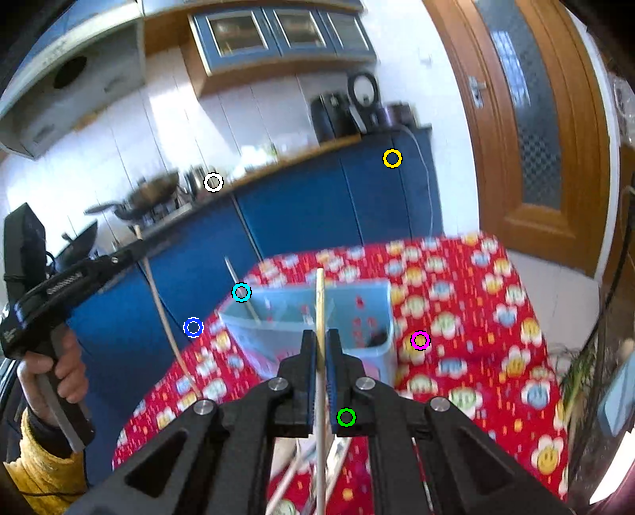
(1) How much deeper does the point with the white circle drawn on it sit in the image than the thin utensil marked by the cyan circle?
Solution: 29.8 inches
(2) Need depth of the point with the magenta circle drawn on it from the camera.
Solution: 10.9 inches
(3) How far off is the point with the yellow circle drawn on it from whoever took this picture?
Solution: 43.1 inches
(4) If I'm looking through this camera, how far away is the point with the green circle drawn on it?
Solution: 2.6 inches
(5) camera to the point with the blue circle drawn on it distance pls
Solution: 30.4 inches
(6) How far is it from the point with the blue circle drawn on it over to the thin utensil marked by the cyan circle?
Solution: 23.7 inches
